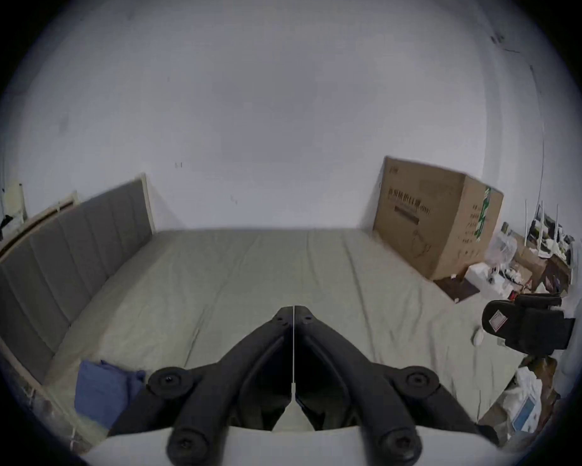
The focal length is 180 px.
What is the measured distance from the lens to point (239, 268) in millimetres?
700

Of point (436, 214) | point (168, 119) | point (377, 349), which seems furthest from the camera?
point (168, 119)

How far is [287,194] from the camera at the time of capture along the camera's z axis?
103.3 centimetres

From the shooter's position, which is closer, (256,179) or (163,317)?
(163,317)

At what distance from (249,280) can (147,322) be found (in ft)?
1.29

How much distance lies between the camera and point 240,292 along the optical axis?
57.8 cm

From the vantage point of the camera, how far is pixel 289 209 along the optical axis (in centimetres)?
107.1

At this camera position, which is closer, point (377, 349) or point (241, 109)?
point (377, 349)

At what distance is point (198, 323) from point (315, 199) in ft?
2.91

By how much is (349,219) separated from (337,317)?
2.531 feet

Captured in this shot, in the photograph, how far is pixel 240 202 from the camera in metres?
1.02

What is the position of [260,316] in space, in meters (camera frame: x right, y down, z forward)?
(-0.092, 0.248, 0.492)

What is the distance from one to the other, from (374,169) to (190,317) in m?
1.21

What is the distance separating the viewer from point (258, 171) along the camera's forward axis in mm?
958

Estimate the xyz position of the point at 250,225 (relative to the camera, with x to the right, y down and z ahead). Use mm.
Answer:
(-247, -44, 1083)

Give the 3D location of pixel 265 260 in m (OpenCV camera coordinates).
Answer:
(-0.111, 0.121, 0.765)

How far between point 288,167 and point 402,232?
0.73m

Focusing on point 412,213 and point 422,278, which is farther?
point 412,213

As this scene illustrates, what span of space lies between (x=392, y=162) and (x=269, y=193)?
2.545 ft

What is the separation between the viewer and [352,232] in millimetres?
1085

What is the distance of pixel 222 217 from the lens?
3.409ft

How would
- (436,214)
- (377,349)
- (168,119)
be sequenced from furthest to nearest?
(168,119)
(436,214)
(377,349)

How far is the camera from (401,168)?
85.6 cm
